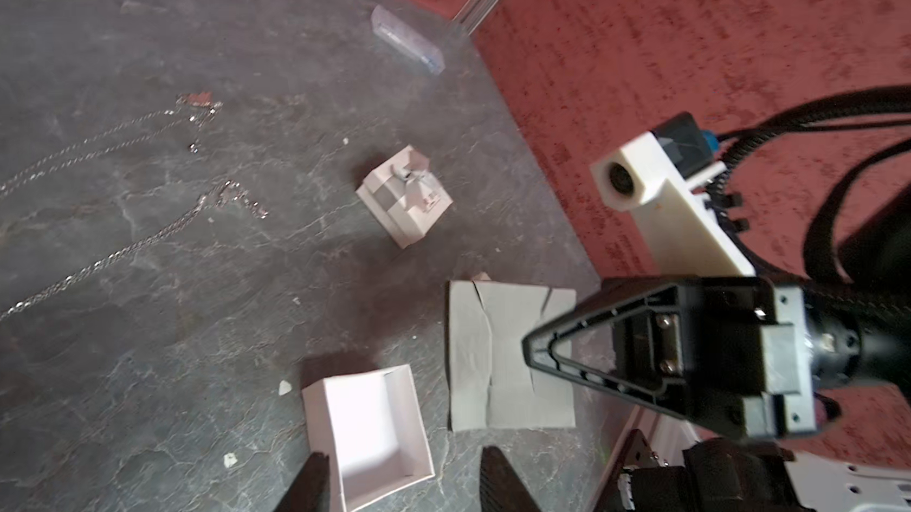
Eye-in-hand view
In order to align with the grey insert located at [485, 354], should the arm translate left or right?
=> right
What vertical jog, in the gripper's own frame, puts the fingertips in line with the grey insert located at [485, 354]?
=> 41 millimetres down
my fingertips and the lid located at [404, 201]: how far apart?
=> 269 millimetres
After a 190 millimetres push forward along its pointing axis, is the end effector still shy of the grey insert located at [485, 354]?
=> no
